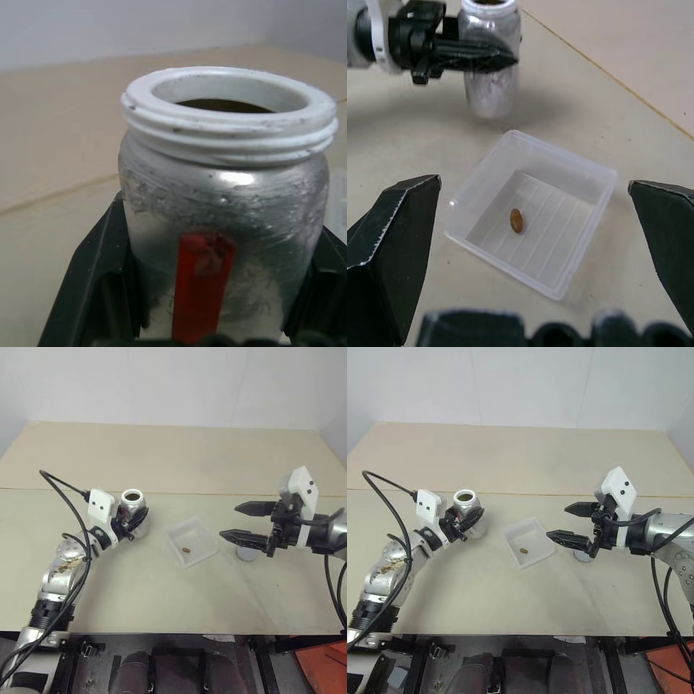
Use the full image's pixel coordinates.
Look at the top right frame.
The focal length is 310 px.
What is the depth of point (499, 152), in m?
0.285
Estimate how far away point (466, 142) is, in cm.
31.8
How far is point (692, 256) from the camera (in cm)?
7.1
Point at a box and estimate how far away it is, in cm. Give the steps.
Position in the image: (533, 215)
Edges: (466, 182), (590, 238)
Apparent span = √((590 − 466)² + (238 − 182)²) = 136 px
Real span ≈ 11.1 cm
Depth = focal length × real span ÷ apparent span = 310 × 11.1 ÷ 136 = 25.3 cm
